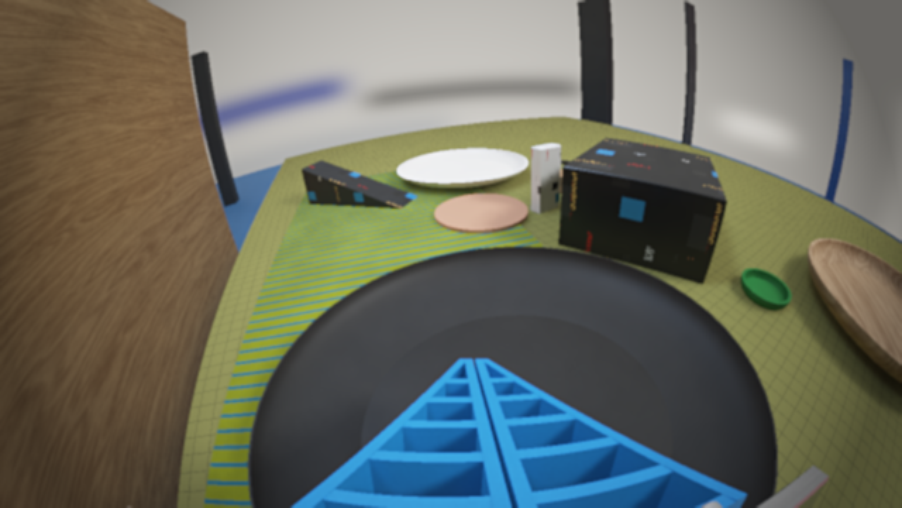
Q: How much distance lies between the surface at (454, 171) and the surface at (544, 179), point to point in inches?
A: 7.4 in
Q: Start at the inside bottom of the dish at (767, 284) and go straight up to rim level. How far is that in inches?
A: 0.3 in
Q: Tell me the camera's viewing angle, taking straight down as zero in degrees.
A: 60°
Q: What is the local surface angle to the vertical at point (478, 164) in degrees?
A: 88°
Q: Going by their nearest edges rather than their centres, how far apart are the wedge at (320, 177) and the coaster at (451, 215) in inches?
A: 1.8 in
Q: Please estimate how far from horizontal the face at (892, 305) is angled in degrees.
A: 0°
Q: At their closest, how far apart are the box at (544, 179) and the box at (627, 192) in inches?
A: 1.2 in
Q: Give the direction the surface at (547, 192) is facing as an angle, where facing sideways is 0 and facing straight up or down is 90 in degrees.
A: 0°
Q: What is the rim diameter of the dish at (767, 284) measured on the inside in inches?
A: 1.8 in
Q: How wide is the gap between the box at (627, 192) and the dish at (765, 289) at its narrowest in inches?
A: 1.4 in
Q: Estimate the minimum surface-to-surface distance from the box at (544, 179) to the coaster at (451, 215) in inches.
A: 0.2 in
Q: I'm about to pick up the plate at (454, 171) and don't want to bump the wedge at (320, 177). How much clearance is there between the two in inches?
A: 0.6 in
